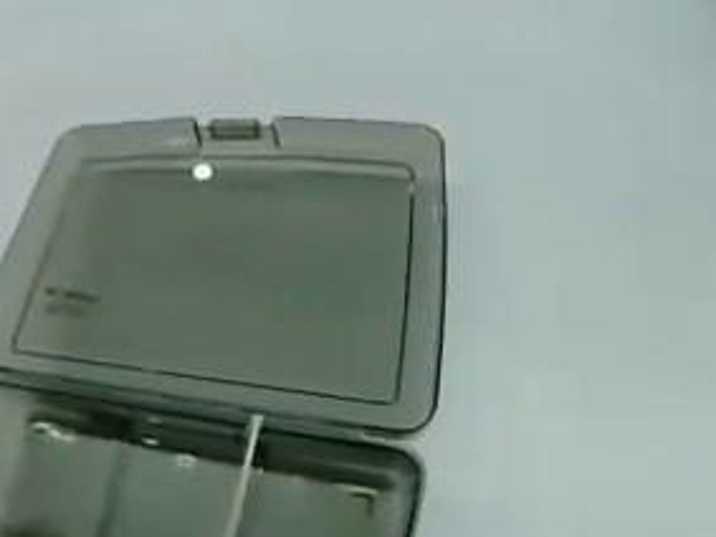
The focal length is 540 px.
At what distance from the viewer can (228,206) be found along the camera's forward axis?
0.647 ft

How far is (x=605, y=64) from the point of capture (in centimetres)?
26.5

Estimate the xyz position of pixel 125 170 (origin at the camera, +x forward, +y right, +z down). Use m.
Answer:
(0.205, -0.093, -0.043)

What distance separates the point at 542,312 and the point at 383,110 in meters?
0.12

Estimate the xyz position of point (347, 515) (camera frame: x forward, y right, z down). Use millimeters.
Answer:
(166, -1, 81)

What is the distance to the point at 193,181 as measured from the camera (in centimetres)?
20.3

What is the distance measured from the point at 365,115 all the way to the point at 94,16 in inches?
8.11

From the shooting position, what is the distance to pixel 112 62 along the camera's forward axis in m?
0.28

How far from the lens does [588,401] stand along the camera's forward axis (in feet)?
0.61

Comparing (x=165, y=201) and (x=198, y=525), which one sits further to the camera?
(x=165, y=201)

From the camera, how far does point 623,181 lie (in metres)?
0.23

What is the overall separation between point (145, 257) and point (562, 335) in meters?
0.16

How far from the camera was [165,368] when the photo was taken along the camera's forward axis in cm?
16.4

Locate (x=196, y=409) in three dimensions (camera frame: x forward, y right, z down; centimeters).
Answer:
(14.5, -4.6, 4.0)

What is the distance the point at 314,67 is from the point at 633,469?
0.23 m

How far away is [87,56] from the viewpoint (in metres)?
0.28

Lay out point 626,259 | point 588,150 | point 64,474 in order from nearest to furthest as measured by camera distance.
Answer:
point 64,474 → point 626,259 → point 588,150

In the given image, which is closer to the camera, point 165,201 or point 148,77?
point 165,201

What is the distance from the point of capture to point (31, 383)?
5.63 inches

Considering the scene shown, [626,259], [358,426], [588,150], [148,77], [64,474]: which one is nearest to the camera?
[358,426]

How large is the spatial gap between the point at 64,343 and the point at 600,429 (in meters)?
0.20

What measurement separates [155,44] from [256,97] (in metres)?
0.09

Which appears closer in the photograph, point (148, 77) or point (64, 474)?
point (64, 474)
